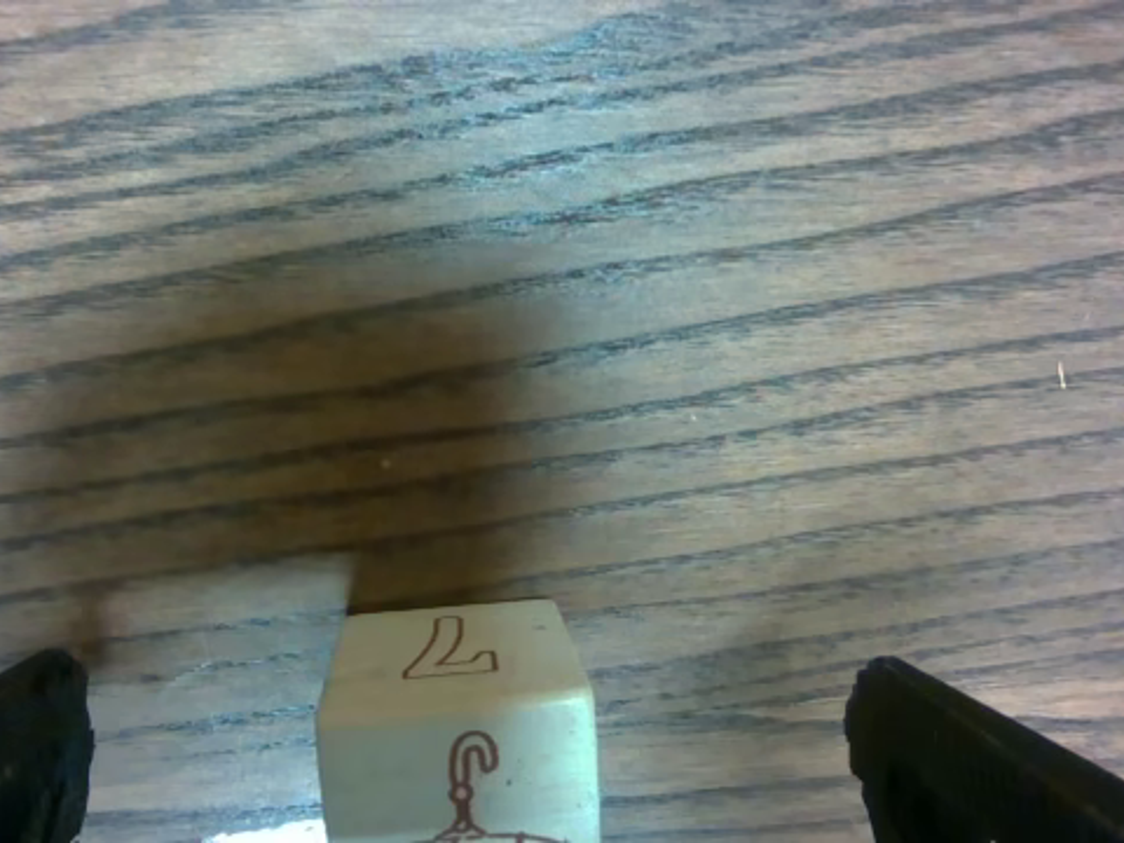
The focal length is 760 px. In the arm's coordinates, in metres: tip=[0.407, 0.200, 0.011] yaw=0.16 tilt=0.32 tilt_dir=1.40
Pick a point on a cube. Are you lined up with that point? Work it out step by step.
Cube: at (455, 713)
Going straight down, the gripper lands at: (485, 696)
Error right in the picture: about -0.004 m
Error up in the picture: about 0.006 m, after correcting for the viewing angle (in raw pixels, the point is below the landing spot)
Picture right, in the arm's axes = (cos(yaw), sin(yaw)) = (cos(0.16), sin(0.16)) = (0.987, 0.159)
Picture up, in the arm's axes = (-sin(yaw), cos(yaw)) = (-0.159, 0.987)
Move = error right * picture right + error up * picture up = -0.004 * (0.987, 0.159) + 0.006 * (-0.159, 0.987) = (-0.005, 0.005) m
Goal = tip + move = (0.407, 0.200) + (-0.005, 0.005) = (0.402, 0.205) m
Length of the move = sqrt((-0.005)^2 + 0.005^2) = 0.007 m
Lined up (within 0.02 m)? 0.007 < 0.02, so yes
